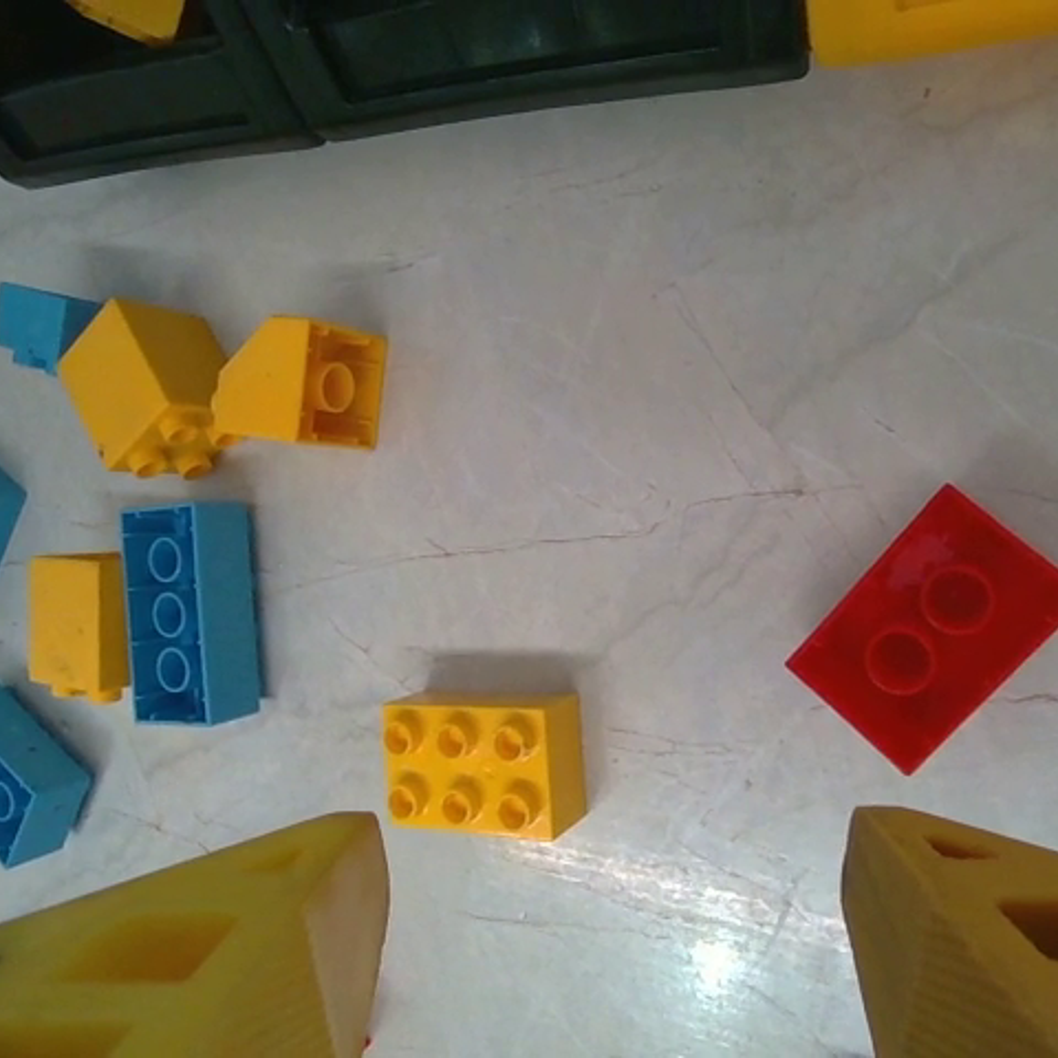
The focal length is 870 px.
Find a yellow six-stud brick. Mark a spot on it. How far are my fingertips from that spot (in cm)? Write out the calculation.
Where the fingertips would meet: pixel (611, 858), depth ≈ 9.3 cm
Yellow six-stud brick: pixel (486, 765), depth ≈ 21.0 cm
Forward = object depth − fingertip depth = 21.0 − 9.3 = 11.7 cm
Right of the fingertips ≈ -2.9 cm
Down from the fingertips ≈ 2.2 cm
Distance = √(forward² + right² + down²) = √(11.7² + (-2.9)² + 2.2²) = 12.3 cm
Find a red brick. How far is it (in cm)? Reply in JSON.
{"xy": [935, 624], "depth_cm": 16.4}
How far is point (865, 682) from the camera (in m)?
0.170
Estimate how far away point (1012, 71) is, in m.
0.176
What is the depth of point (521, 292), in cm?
22.4
